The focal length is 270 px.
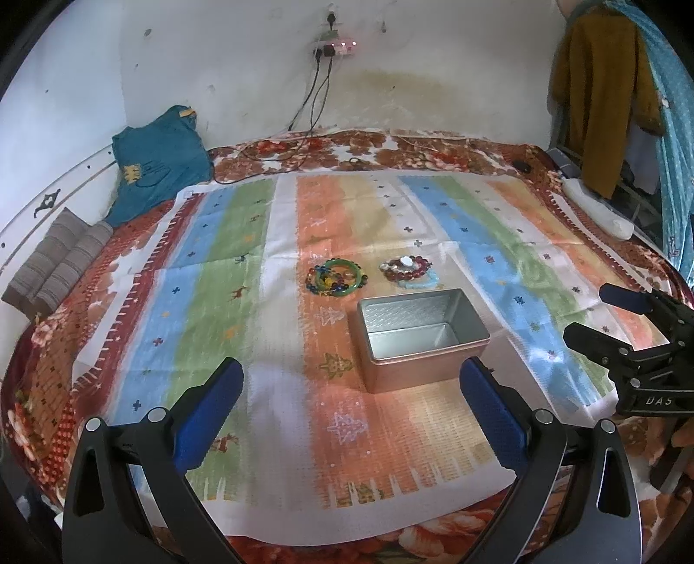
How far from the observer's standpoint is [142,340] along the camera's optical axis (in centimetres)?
31.7

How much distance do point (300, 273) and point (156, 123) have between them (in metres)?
1.036

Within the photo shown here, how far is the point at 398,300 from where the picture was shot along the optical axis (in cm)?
32.4

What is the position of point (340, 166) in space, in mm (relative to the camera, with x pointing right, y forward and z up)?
(-37, 833, 402)

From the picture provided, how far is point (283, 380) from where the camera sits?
29.4 centimetres

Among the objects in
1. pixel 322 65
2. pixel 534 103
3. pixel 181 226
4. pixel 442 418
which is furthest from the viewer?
pixel 534 103

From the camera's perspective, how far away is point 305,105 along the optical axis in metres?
0.889

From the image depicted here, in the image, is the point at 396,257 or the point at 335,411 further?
the point at 396,257

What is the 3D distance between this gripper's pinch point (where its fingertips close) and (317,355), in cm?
20.5

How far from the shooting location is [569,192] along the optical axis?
805 millimetres

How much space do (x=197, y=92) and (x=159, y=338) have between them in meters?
1.051

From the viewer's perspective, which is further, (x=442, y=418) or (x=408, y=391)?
(x=408, y=391)

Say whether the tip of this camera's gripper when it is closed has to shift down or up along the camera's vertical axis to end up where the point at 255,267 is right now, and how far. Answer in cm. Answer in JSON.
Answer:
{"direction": "up", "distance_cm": 6.8}

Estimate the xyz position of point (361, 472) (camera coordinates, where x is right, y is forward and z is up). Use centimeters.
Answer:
(1.0, 21.4, -18.1)

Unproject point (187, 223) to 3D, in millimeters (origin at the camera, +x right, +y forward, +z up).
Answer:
(-424, 579, 162)

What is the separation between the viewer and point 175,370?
0.947 feet

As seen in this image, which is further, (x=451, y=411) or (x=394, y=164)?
(x=394, y=164)

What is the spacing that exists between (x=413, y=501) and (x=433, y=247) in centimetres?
43.2

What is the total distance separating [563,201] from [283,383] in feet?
3.503

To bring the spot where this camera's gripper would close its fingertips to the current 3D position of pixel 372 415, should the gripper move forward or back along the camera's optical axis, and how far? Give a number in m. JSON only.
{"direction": "forward", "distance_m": 0.138}

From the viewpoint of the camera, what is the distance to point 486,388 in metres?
0.084

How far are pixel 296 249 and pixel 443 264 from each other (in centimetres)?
27.5

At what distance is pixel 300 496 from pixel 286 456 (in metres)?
0.046

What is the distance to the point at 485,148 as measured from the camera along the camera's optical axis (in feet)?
3.231

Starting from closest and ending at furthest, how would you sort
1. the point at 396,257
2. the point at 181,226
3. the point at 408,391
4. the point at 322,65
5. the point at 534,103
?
the point at 408,391 < the point at 396,257 < the point at 181,226 < the point at 322,65 < the point at 534,103

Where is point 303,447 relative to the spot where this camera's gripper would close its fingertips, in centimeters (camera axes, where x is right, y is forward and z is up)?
(-4.9, 10.3, -12.9)

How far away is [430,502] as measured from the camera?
180 mm
